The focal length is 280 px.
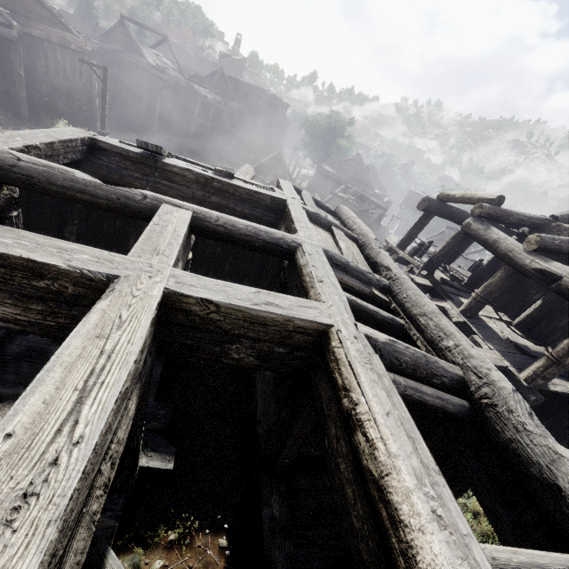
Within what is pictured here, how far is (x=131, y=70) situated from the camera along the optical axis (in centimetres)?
2994

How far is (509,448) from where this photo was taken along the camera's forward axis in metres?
3.07

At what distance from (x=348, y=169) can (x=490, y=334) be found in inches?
1603

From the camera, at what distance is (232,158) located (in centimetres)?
4047

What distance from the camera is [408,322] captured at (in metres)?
4.83

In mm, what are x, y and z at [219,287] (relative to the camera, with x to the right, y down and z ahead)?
(-655, 31, 2854)

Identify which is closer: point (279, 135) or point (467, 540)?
point (467, 540)

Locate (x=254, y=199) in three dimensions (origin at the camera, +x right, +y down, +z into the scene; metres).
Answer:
(-0.70, -2.00, 6.69)

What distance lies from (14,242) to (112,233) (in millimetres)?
4927

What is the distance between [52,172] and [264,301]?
3.36 metres

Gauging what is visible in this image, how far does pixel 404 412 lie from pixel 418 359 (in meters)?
1.27

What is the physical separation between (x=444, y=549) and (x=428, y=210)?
36.6 ft

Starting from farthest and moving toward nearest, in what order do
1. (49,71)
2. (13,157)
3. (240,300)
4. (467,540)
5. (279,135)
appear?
(279,135)
(49,71)
(13,157)
(240,300)
(467,540)

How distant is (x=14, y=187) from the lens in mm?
4023

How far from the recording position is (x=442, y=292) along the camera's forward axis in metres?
8.67

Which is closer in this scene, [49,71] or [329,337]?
[329,337]

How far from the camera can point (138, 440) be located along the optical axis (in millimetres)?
3379

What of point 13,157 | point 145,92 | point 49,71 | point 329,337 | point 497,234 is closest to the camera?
point 329,337

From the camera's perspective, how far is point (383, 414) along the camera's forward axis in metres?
2.18

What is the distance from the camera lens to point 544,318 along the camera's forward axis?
8047 millimetres

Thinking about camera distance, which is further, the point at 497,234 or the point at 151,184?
the point at 497,234

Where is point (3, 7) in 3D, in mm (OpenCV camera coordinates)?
(-16567, -16305, 16750)

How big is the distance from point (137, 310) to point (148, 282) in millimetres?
401
